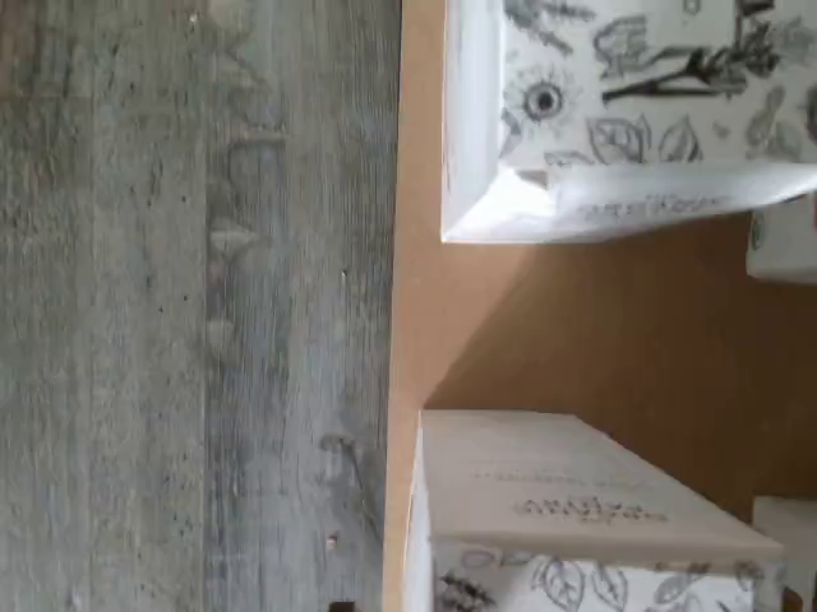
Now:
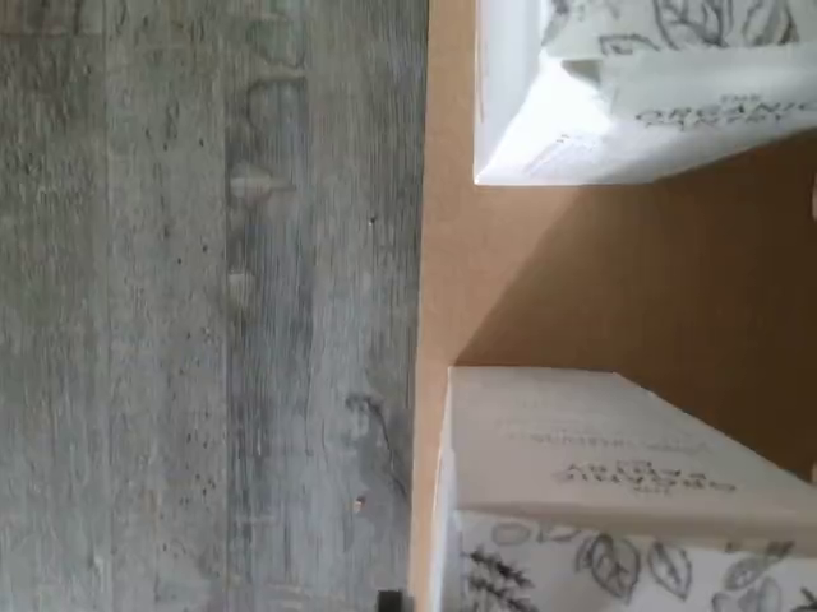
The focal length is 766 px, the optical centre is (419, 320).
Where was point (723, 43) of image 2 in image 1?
[643, 160]
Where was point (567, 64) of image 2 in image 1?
[519, 172]
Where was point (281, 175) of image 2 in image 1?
[260, 229]
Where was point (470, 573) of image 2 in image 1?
[443, 593]
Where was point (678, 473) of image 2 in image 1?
[619, 506]
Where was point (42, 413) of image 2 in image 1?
[24, 457]
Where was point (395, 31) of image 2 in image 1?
[366, 98]
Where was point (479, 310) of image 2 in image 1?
[446, 357]
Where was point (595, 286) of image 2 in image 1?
[552, 335]
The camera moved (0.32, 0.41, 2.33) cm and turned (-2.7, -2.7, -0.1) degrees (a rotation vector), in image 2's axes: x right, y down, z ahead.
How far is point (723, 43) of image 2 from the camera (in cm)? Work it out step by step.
Same point in image 1: (643, 160)
Lens distortion: small
Without the rotation = (643, 160) rotated by (2.7, 2.7, 0.1) degrees = (686, 120)
Disparity in y = 120 − 43 = 77 px
Pixels from centre = 120 − 320 = -200 px
Depth = (focal length × move down − pixels from centre × move ahead) / disparity = (766 × 0.41 − (-200) × 2.33) / 77 = (314.06 − (-466)) / 77 = 780.06 / 77 = 10.1 cm
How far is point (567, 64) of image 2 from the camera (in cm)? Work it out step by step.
Same point in image 1: (519, 172)
Lens distortion: small
Without the rotation = (519, 172) rotated by (2.7, 2.7, 0.1) degrees = (558, 133)
Disparity in y = 133 − 64 = 69 px
Pixels from centre = 133 − 320 = -187 px
Depth = (focal length × move down − pixels from centre × move ahead) / disparity = (766 × 0.41 − (-187) × 2.33) / 69 = (314.06 − (-435.71)) / 69 = 749.77 / 69 = 10.9 cm
